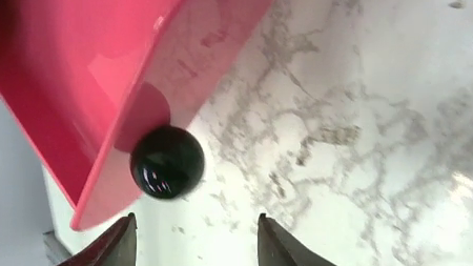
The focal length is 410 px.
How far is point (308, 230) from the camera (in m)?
0.222
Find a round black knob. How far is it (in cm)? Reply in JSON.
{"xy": [167, 158], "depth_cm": 15.7}
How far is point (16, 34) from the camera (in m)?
0.248
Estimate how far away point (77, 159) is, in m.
0.241
